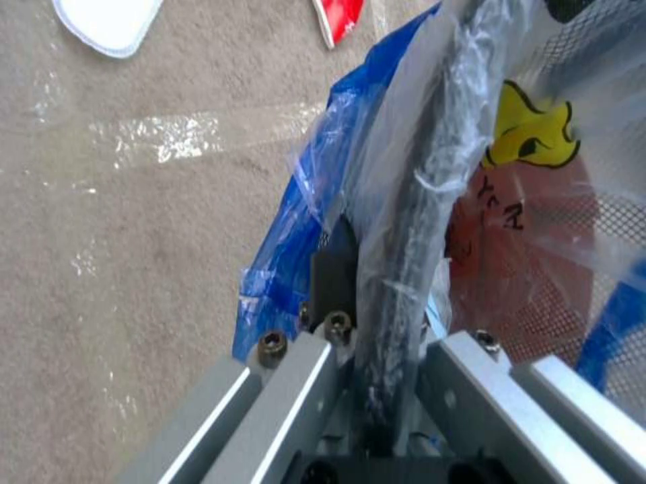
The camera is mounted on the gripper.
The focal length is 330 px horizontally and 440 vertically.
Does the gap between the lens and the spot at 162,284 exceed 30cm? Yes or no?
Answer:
Yes
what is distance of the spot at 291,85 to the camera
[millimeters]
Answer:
524mm
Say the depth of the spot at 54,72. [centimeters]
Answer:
33.8cm
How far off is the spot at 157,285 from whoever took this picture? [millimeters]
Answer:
392mm
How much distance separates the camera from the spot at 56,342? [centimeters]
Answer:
33.1cm
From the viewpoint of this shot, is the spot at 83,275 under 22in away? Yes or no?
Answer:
Yes
